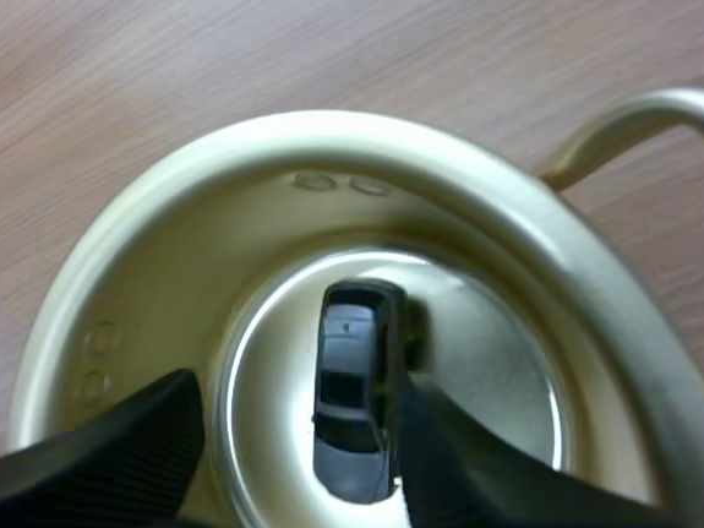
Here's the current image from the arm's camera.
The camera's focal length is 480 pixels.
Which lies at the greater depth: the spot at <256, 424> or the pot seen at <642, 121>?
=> The spot at <256, 424>
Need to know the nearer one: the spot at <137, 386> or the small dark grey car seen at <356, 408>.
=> The small dark grey car seen at <356, 408>
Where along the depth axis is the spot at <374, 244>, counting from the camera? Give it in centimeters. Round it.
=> Around 16 centimeters
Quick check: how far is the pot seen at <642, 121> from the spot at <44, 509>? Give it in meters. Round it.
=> Around 0.17 meters
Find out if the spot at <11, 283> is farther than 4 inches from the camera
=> Yes
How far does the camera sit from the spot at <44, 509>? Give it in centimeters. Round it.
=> Around 7 centimeters
